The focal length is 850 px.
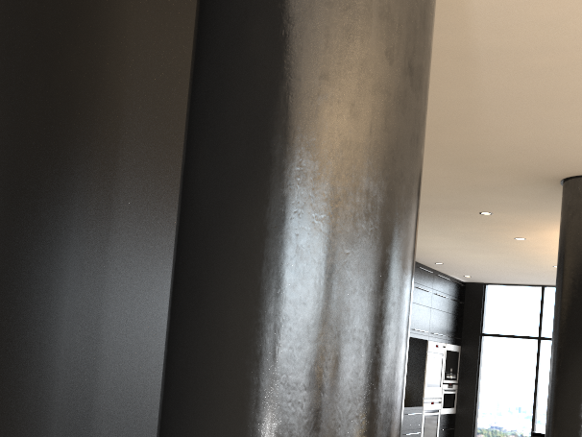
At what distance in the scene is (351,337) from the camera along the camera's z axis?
1695 millimetres

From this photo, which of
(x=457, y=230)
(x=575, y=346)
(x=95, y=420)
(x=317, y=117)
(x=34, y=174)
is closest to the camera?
(x=34, y=174)

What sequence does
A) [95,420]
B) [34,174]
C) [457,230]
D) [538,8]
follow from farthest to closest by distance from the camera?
1. [457,230]
2. [538,8]
3. [95,420]
4. [34,174]

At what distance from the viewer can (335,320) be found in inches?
66.4

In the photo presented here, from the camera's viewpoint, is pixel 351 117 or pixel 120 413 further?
pixel 120 413

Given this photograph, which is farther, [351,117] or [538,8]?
[538,8]

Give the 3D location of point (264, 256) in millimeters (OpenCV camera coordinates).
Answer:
(-53, 77, 1694)

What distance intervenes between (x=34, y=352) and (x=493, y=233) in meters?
6.44

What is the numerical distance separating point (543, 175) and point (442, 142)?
91cm

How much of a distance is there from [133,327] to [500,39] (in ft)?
6.11

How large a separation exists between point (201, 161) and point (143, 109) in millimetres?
399

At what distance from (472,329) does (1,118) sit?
10731 mm

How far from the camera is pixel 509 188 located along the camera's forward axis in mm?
5702

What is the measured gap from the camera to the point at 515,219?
6771mm

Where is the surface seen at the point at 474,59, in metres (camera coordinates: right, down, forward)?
(0.73, -0.62, 3.46)

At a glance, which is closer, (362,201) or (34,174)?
(34,174)

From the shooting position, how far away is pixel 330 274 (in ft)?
5.56

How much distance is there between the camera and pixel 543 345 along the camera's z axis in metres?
11.2

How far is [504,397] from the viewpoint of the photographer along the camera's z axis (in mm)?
11258

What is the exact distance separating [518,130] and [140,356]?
275 centimetres

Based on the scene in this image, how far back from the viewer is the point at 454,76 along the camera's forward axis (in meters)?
3.67

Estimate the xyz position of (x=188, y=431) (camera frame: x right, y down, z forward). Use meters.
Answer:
(-0.21, 0.44, 1.70)

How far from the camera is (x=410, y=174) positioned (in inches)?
72.8
